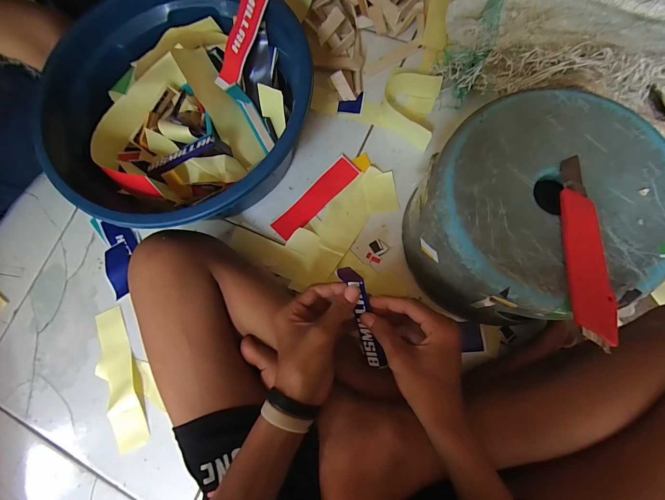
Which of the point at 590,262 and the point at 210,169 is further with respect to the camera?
the point at 210,169

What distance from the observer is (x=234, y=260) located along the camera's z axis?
0.426 m

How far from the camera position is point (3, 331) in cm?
51.5

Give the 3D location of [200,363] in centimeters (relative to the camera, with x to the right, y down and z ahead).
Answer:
(-14.6, 12.6, 35.7)

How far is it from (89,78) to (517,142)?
1.836ft

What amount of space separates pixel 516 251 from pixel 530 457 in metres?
0.208

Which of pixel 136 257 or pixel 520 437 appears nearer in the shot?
pixel 520 437

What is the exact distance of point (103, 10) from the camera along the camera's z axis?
454mm

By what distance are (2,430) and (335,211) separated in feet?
1.932

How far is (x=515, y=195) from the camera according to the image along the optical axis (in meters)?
0.312

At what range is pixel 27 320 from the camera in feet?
1.669

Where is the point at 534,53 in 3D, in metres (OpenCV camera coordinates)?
(0.256, -0.248, 0.408)

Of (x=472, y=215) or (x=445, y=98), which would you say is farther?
(x=445, y=98)

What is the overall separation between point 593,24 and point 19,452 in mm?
991

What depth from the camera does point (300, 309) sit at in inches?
14.13

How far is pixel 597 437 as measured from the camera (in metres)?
0.307

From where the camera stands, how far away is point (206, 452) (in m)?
0.338

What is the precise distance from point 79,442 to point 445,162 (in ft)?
1.997

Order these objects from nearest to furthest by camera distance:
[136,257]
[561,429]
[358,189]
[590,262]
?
1. [590,262]
2. [561,429]
3. [136,257]
4. [358,189]

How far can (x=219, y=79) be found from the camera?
0.475 metres

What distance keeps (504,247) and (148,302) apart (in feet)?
1.258

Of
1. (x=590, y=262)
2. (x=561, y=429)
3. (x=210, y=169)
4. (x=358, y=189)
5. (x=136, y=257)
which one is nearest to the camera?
(x=590, y=262)

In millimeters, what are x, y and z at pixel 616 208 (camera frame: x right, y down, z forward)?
(263, -39, 299)
